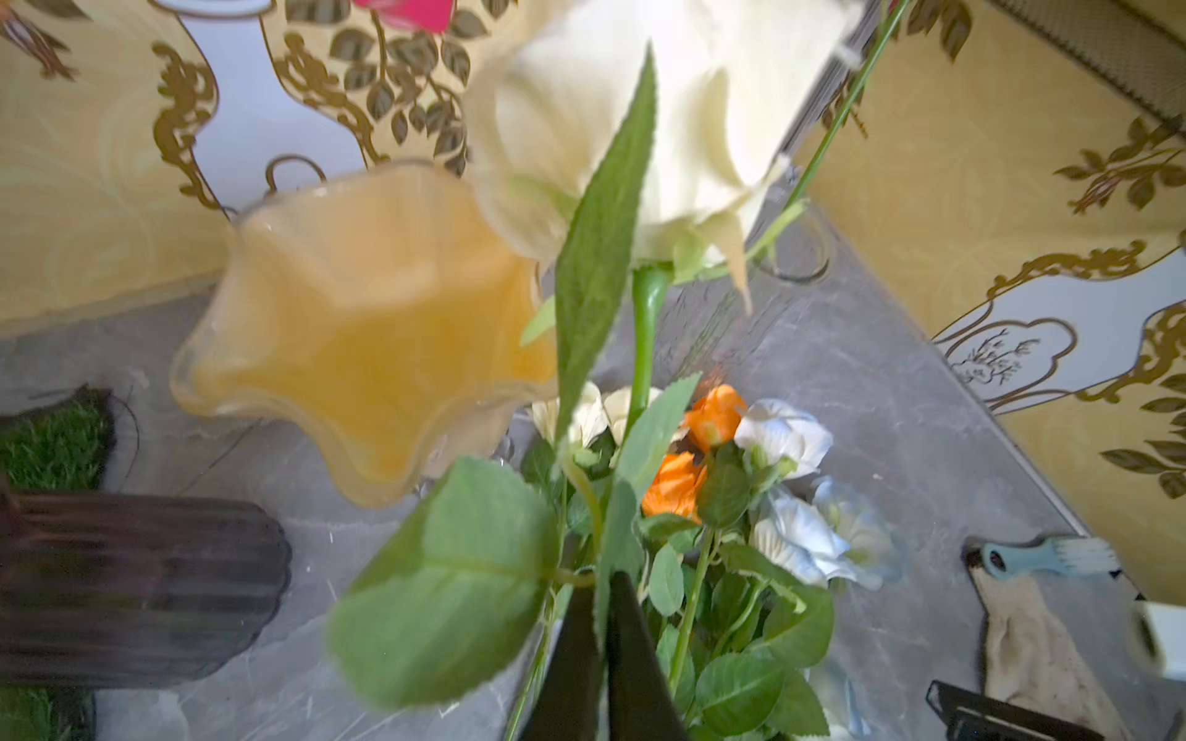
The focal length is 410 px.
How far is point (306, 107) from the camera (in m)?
0.34
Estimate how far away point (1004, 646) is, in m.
0.36
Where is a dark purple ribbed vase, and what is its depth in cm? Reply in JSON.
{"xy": [142, 585], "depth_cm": 26.7}
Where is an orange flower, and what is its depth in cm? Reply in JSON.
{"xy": [714, 418], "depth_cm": 36.7}
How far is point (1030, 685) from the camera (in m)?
0.35
